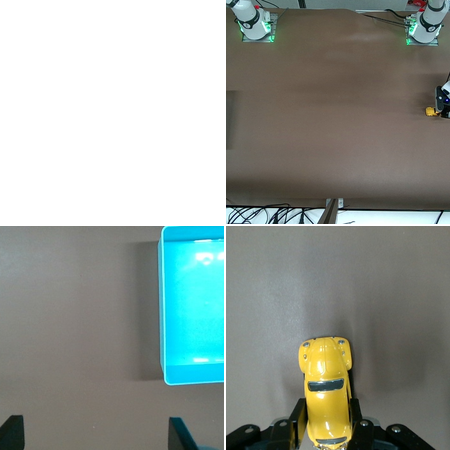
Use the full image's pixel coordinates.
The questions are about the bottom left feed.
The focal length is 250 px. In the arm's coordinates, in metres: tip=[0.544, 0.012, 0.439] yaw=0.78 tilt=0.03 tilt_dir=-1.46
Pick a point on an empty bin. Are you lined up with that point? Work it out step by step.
Empty bin: pixel (222, 377)
Going straight down, the gripper lands at: (112, 330)
Gap right in the image ≈ 0.237 m
Gap up in the image ≈ -0.093 m
Image right, in the arm's axes = (cos(yaw), sin(yaw)) = (cos(0.78), sin(0.78)) = (0.711, 0.703)
Image up, in the arm's axes = (-sin(yaw), cos(yaw)) = (-0.703, 0.711)
Move = gap right × image right + gap up × image up = 0.237 × (0.711, 0.703) + (-0.093) × (-0.703, 0.711) = (0.234, 0.100) m
Goal = tip + move = (0.544, 0.012) + (0.234, 0.100) = (0.778, 0.112) m
Length of the move = √(0.234² + 0.100²) = 0.254 m
Lined up (within 0.02 m)? 0.254 ≥ 0.02, so no
